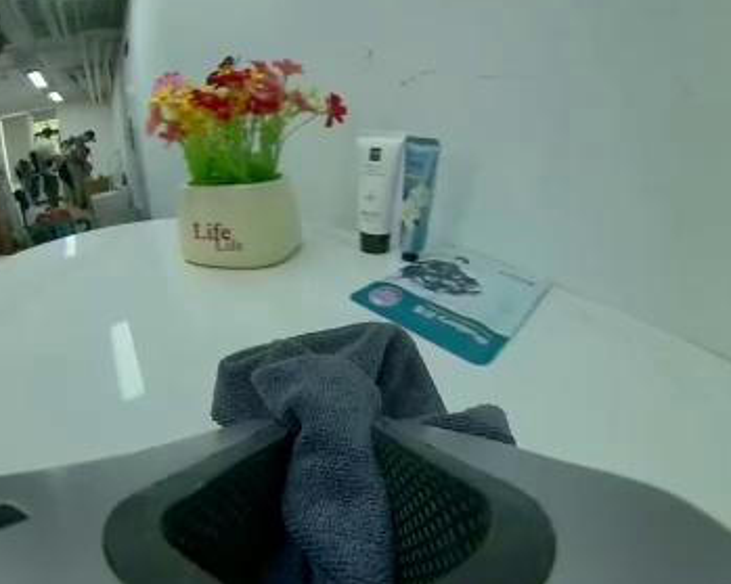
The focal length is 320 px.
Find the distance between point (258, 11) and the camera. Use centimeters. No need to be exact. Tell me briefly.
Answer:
The range from the camera to point (258, 11) is 45 cm.
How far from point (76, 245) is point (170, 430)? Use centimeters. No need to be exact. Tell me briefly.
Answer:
The distance separating point (170, 430) and point (76, 245) is roughly 39 cm.
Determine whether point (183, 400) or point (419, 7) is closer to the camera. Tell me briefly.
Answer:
Of point (183, 400) and point (419, 7), nearest the camera position is point (183, 400).
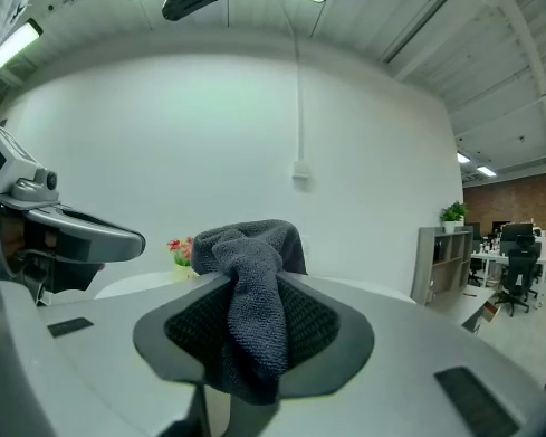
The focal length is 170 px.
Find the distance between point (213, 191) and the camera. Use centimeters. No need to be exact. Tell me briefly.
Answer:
The range from the camera to point (213, 191) is 87 cm.
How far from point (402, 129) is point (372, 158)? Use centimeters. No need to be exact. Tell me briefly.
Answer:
The distance separating point (372, 158) and point (402, 129) is roughly 52 cm.
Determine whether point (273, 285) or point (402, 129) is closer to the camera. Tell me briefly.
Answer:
Of point (273, 285) and point (402, 129), nearest the camera position is point (273, 285).
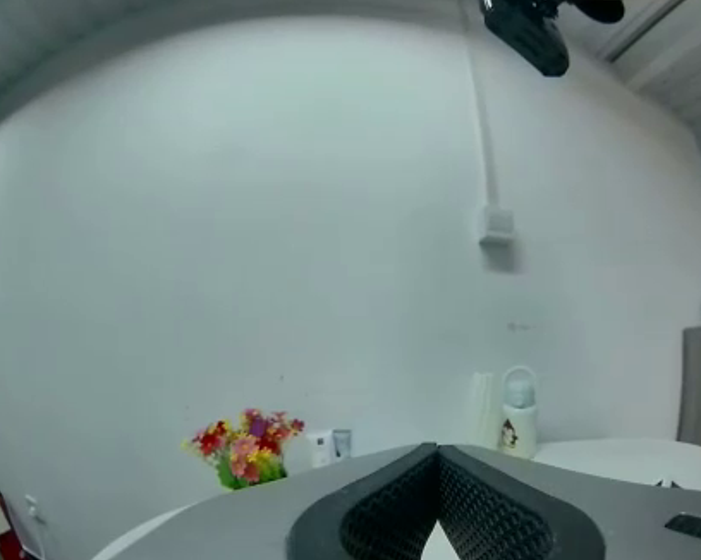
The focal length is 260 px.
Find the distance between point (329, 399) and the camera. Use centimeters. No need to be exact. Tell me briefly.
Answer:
The range from the camera to point (329, 399) is 56 cm.
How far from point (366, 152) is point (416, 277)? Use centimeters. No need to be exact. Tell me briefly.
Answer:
The distance separating point (416, 277) and point (366, 152) is roughly 36 cm.
